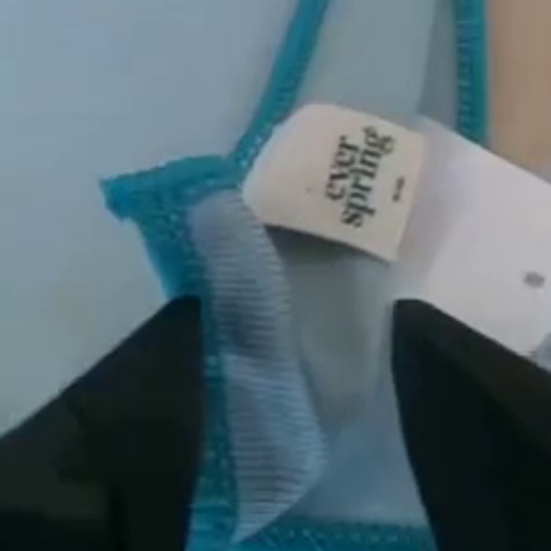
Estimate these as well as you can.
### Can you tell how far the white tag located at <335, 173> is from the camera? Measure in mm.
134

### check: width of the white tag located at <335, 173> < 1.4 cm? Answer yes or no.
no

